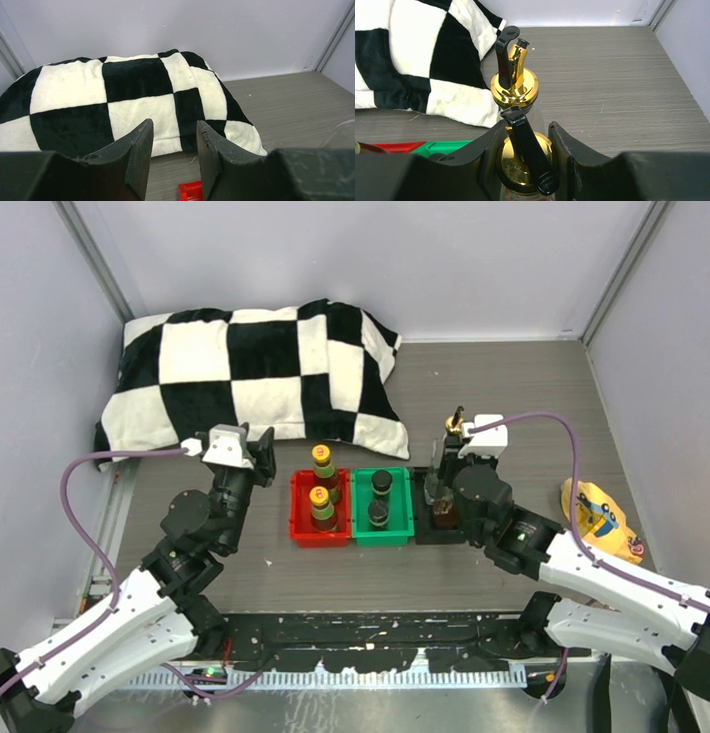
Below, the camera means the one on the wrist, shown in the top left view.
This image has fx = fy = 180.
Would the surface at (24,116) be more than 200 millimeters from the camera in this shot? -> Yes.
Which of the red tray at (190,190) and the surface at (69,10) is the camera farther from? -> The surface at (69,10).
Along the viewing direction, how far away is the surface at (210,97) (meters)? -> 0.431 meters.
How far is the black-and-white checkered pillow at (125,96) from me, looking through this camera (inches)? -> 15.4 inches.
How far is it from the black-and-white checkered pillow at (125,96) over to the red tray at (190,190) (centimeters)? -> 24.3 centimeters.
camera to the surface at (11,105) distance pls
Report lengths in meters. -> 0.369 meters.
